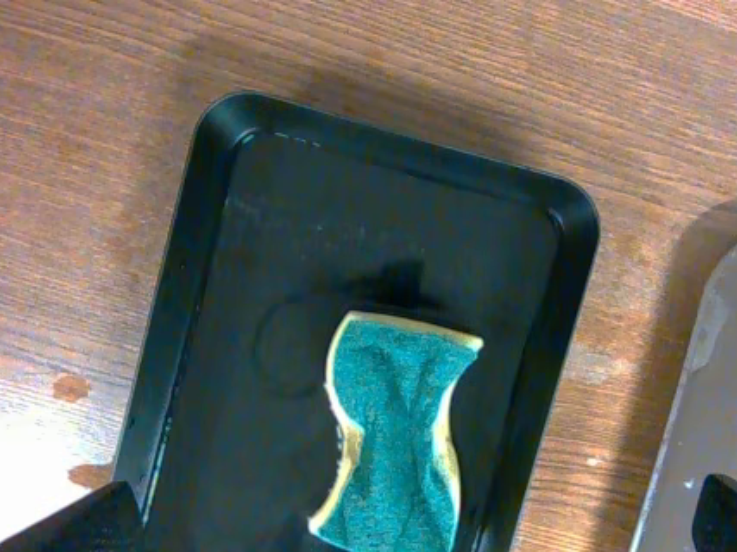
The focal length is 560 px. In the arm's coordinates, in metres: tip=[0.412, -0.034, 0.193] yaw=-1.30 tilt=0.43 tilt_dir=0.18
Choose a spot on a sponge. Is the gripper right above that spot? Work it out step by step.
Sponge: at (399, 359)
Going straight down, the gripper lands at: (404, 374)
Error right in the picture: about -0.003 m
Error up in the picture: about 0.007 m
Picture right, in the arm's axes = (cos(yaw), sin(yaw)) = (cos(-1.30), sin(-1.30)) = (0.267, -0.964)
Picture up, in the arm's axes = (-sin(yaw), cos(yaw)) = (0.964, 0.267)
Move = error right * picture right + error up * picture up = -0.003 * (0.267, -0.964) + 0.007 * (0.964, 0.267) = (0.006, 0.005) m
Goal = tip + move = (0.412, -0.034) + (0.006, 0.005) = (0.418, -0.029) m
Distance to move = sqrt(0.006^2 + 0.005^2) = 0.008 m
Lined up (within 0.02 m)? 0.008 < 0.02, so yes
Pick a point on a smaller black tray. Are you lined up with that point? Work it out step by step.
Smaller black tray: at (342, 216)
Going straight down, the gripper lands at: (404, 374)
Error right in the picture: about -0.033 m
Error up in the picture: about 0.078 m
Picture right, in the arm's axes = (cos(yaw), sin(yaw)) = (cos(-1.30), sin(-1.30)) = (0.267, -0.964)
Picture up, in the arm's axes = (-sin(yaw), cos(yaw)) = (0.964, 0.267)
Move = error right * picture right + error up * picture up = -0.033 * (0.267, -0.964) + 0.078 * (0.964, 0.267) = (0.066, 0.053) m
Goal = tip + move = (0.412, -0.034) + (0.066, 0.053) = (0.478, 0.019) m
Distance to move = sqrt(0.066^2 + 0.053^2) = 0.085 m
Lined up (within 0.02 m)? 0.085 >= 0.02, so no
